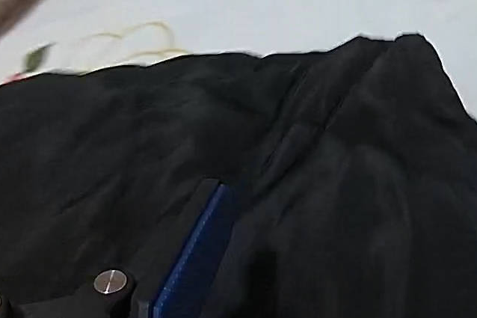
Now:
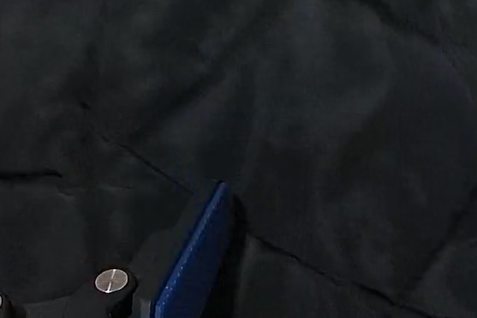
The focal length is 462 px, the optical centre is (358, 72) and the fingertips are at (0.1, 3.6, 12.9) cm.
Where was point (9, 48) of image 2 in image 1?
[42, 141]
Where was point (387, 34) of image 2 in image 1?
[403, 176]
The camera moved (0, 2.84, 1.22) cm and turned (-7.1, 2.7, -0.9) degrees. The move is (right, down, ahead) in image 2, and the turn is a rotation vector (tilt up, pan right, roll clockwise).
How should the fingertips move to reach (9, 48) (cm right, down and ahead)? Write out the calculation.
Same point in image 1: (42, 141)
Lens distortion: too large to triangulate
Depth by eye ≈ 14.5 cm
Right of the camera ≈ -14.0 cm
Down from the camera ≈ -1.0 cm
From the fingertips = (right, down, depth) - fingertips = (-14.0, -1.0, 14.5) - (0.1, 3.6, 12.9) = (-14.1, -4.6, 1.6) cm
Would closing now pinch that exact spot? no
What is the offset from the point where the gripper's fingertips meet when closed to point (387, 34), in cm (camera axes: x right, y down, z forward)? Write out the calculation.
Same point in image 1: (403, 176)
Lens distortion: small
Corrected for the turn = (403, 176) rotated by (7.1, -2.7, 0.9) degrees = (379, 117)
Shift in y = 117 - 34 = 83 px
Pixels from centre = 117 - 72 = 45 px
Depth = (focal length * move down - pixels from centre * move ahead) / shift = (462 * 2.84 - 45 * 1.22) / 83 = (1312.08 - 54.9) / 83 = 1257.18 / 83 = 15.1 cm
Right of the camera = (x - centre x) * depth / focal length = (387 - 358) * 15.1 / 462 = 0.9 cm
Down from the camera = (y - centre y) * depth / focal length = (34 - 72) * 15.1 / 462 = -1.2 cm
From the fingertips = (right, down, depth) - fingertips = (0.9, -1.2, 15.1) - (0.1, 3.6, 12.9) = (0.8, -4.8, 2.2) cm
Would closing now pinch that exact spot? no
